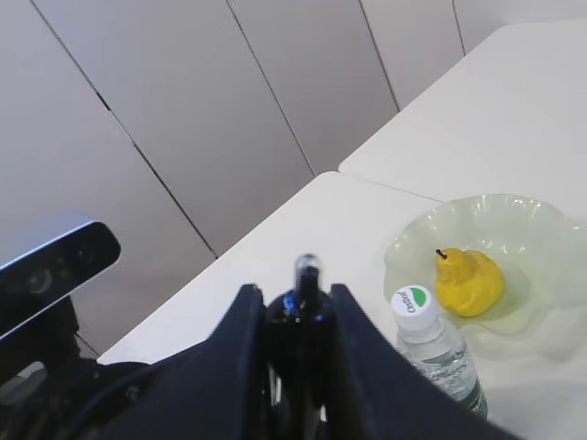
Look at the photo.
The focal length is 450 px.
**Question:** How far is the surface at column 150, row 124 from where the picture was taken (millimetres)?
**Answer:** 1156 millimetres.

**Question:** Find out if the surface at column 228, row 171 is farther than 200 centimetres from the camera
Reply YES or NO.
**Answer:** NO.

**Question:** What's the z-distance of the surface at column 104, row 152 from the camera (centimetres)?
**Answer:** 110.9 centimetres.

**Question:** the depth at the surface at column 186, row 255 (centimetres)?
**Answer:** 130.4 centimetres.

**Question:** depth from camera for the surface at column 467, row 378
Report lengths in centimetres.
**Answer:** 36.4 centimetres.

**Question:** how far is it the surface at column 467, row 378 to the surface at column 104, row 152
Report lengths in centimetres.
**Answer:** 99.6 centimetres.

